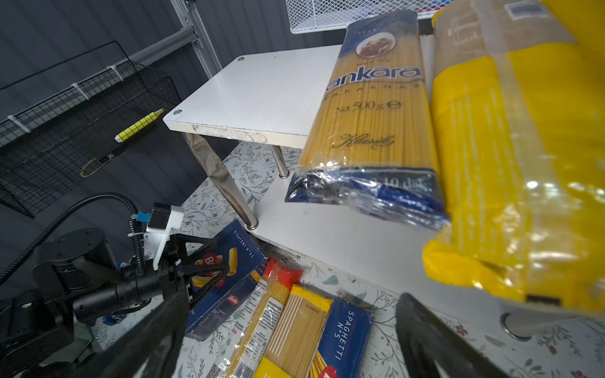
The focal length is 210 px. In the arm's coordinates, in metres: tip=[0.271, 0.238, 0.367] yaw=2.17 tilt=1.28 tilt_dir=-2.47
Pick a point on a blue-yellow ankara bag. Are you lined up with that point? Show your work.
Blue-yellow ankara bag: pixel (377, 108)
Spot straight below the gripper: (289, 305)
Error right in the image ≈ 0.068 m
Error up in the image ≈ 0.106 m
Image right, in the arm's axes = (cos(yaw), sin(yaw)) = (cos(2.17), sin(2.17)) = (-0.564, 0.826)
Image up, in the arm's axes = (-sin(yaw), cos(yaw)) = (-0.826, -0.564)
Move = error right × image right + error up × image up = 0.068 × (-0.564, 0.826) + 0.106 × (-0.826, -0.564) = (-0.126, -0.004) m
Target = tip + move = (0.271, 0.238) + (-0.126, -0.004) = (0.145, 0.234) m
Distance to move = √((-0.126)² + (-0.004)²) = 0.126 m
Lined up (within 0.02 m)? 0.126 ≥ 0.02, so no
